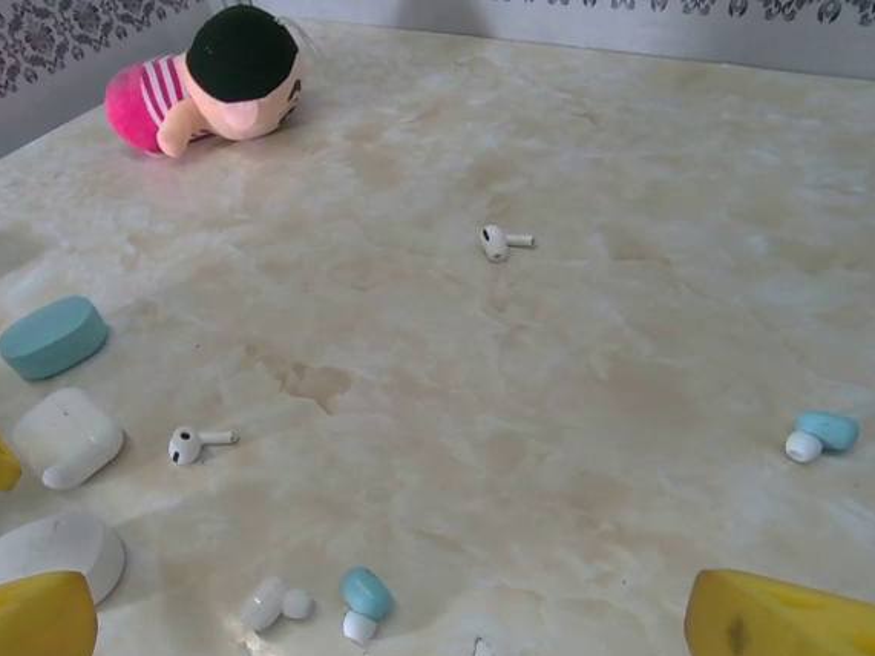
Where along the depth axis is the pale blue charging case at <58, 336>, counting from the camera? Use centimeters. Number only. 35.1
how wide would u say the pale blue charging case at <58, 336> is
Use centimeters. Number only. 5.8
